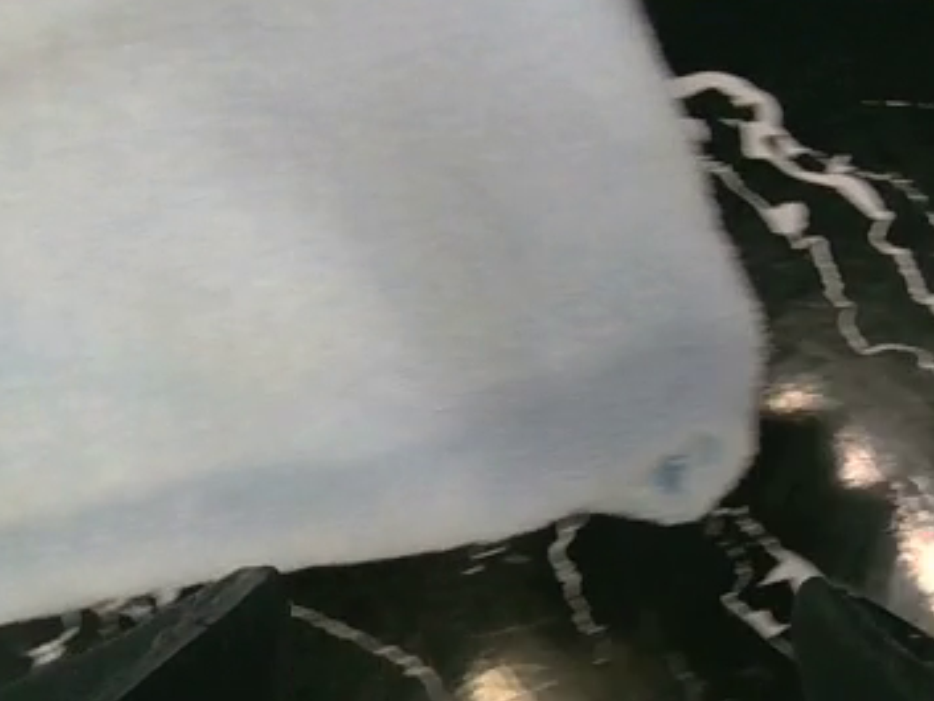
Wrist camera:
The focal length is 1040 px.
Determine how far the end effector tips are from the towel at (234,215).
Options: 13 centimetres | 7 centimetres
13 centimetres
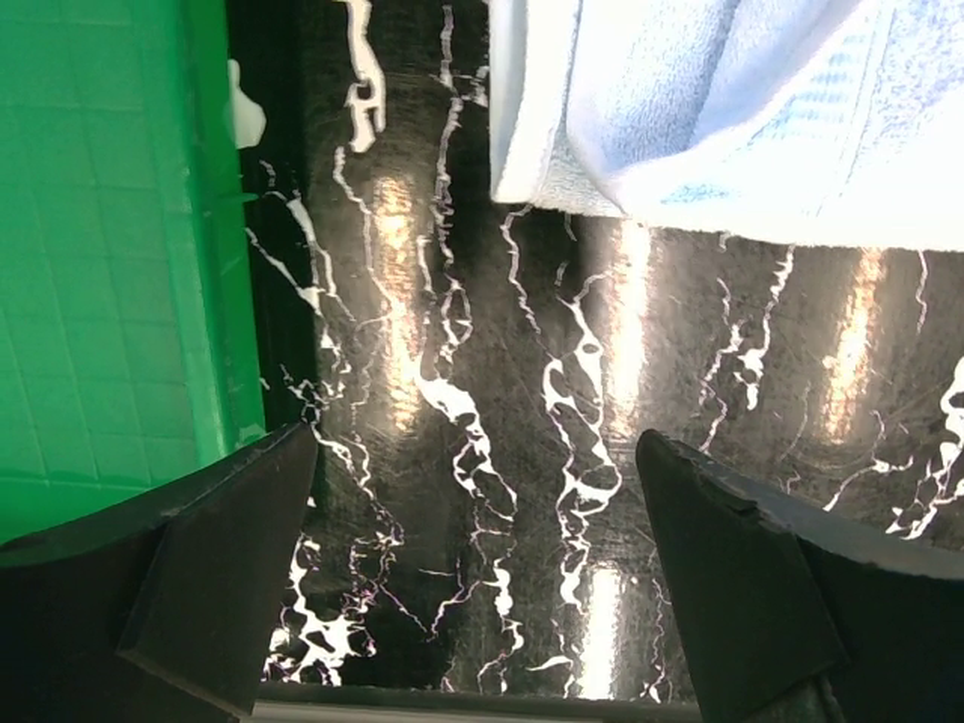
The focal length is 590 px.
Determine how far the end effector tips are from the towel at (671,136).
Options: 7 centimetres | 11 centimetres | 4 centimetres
11 centimetres
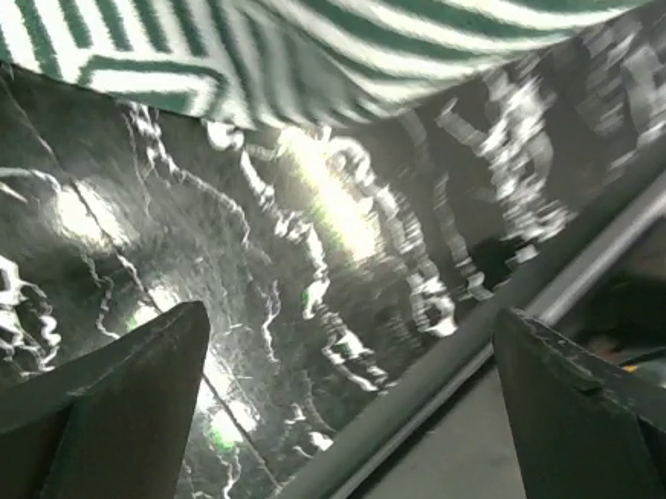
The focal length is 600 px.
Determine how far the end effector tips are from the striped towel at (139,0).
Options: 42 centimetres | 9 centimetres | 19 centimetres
19 centimetres
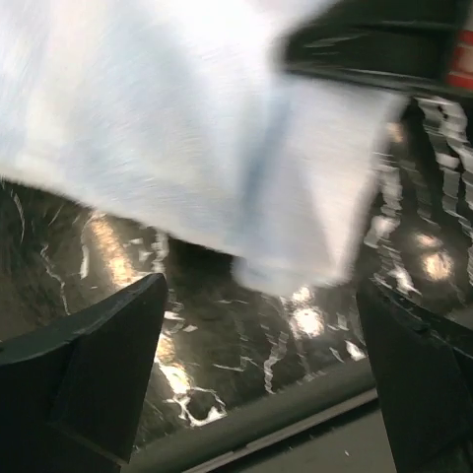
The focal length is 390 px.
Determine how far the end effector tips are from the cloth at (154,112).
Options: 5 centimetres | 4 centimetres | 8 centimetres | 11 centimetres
11 centimetres
